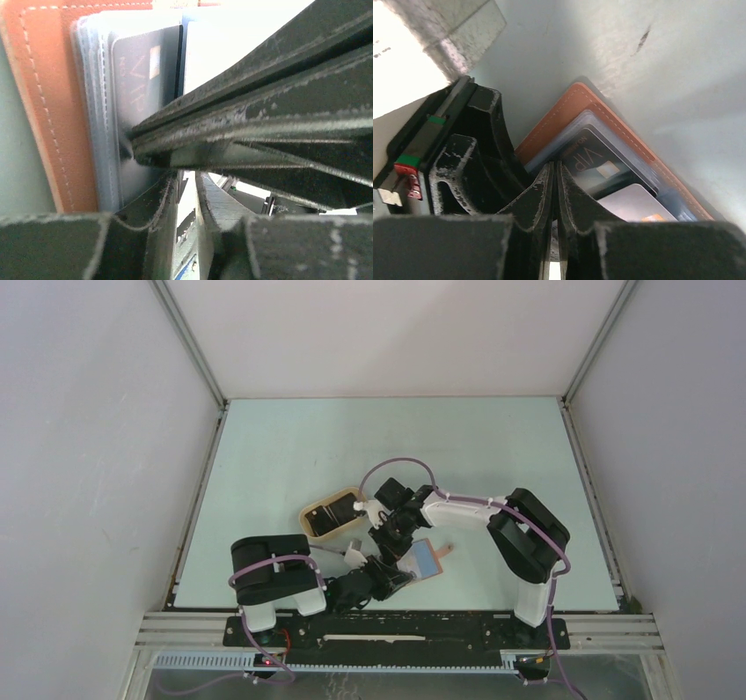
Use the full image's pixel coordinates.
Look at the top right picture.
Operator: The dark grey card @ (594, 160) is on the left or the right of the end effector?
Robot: Right, judging by the image.
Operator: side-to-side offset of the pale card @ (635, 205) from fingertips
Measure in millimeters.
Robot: About 44 mm right, I think.
